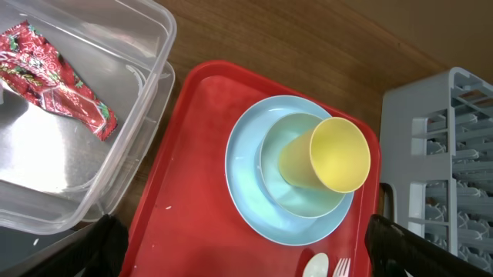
the cup at (x=324, y=158) distance from fingertips ... 18 cm
